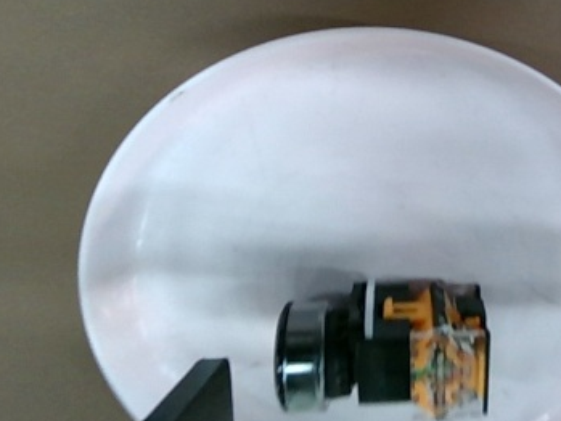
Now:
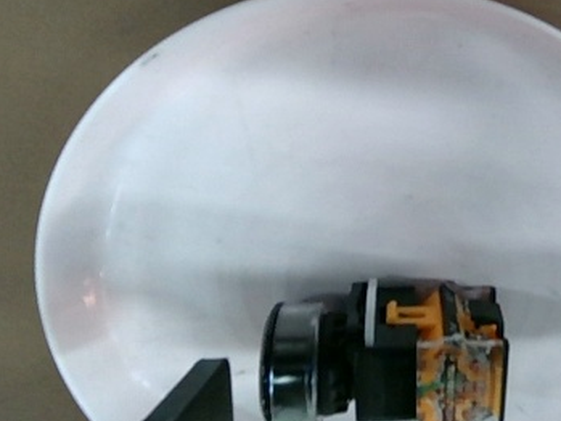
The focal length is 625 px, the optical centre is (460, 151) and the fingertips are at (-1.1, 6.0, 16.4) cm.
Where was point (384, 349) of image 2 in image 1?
[382, 340]
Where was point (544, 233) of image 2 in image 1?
[520, 234]
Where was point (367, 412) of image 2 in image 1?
[368, 394]
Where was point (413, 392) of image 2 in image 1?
[408, 377]
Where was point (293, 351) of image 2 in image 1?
[303, 343]
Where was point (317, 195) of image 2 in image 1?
[321, 206]
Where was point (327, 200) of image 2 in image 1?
[330, 210]
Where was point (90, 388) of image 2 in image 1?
[123, 375]
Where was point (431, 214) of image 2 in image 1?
[421, 220]
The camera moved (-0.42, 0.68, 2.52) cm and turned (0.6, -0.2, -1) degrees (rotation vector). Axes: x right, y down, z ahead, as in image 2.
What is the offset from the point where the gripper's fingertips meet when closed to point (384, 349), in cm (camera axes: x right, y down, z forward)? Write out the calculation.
Match in image 1: (382, 340)
Lens distortion: small
Corrected for the turn = (382, 340) rotated by (-0.6, 0.2, 1) degrees = (381, 346)
Shift in x = 381 - 384 = -3 px, too small to triangulate
Depth ≈ 16.3 cm
Right of the camera = (x - centre x) × depth / focal length = (384 - 460) × 16.3 / 625 = -2.0 cm
Down from the camera = (y - centre y) × depth / focal length = (349 - 151) × 16.3 / 625 = 5.2 cm
Offset = (right, down, depth) - fingertips = (-2.0, 5.2, 16.3) - (-1.1, 6.0, 16.4) = (-0.9, -0.8, -0.1) cm
Between the fingers? yes
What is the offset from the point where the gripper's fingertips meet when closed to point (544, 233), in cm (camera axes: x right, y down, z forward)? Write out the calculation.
Match in image 1: (520, 234)
Lens distortion: small
Corrected for the turn = (520, 234) rotated by (-0.6, 0.2, 1) degrees = (521, 242)
Shift in x = 521 - 544 = -23 px
Pixels from centre = 521 - 460 = 61 px
Depth = (focal length × move right - pixels from centre × move ahead) / shift = (625 × (-0.42) - 61 × 2.52) / (-23) = (-262.5 - 153.72) / (-23) = -416.22 / (-23) = 18.1 cm
Right of the camera = (x - centre x) × depth / focal length = (544 - 460) × 18.1 / 625 = 2.4 cm
Down from the camera = (y - centre y) × depth / focal length = (233 - 151) × 18.1 / 625 = 2.4 cm
Offset = (right, down, depth) - fingertips = (2.4, 2.4, 18.1) - (-1.1, 6.0, 16.4) = (3.5, -3.6, 1.7) cm
Between the fingers? no
